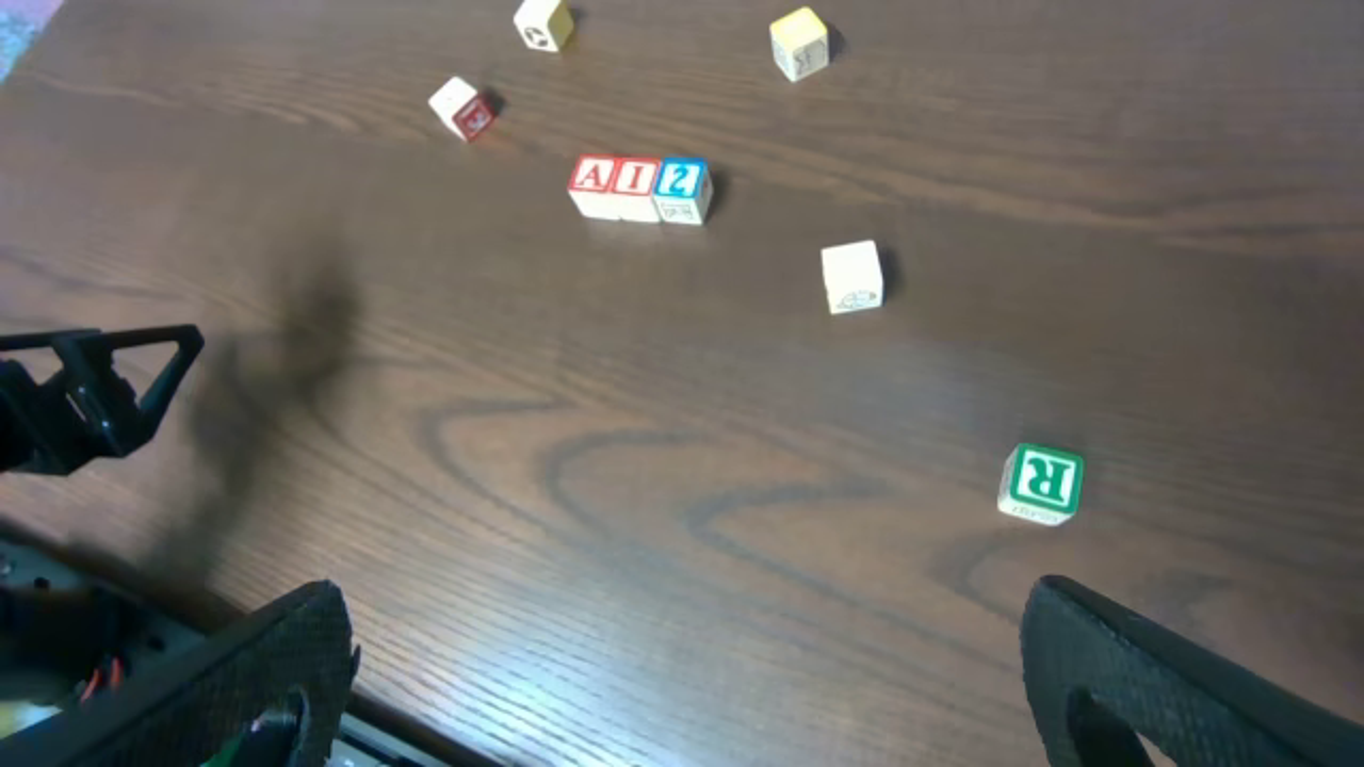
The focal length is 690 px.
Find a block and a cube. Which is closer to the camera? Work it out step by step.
Block: at (1045, 469), depth ≈ 33.2 cm
Cube: at (855, 286), depth ≈ 39.1 cm
Comparison: 33.2 < 39.1
Closer: block
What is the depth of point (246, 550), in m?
0.456
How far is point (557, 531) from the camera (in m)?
0.411
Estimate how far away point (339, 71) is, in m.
0.614
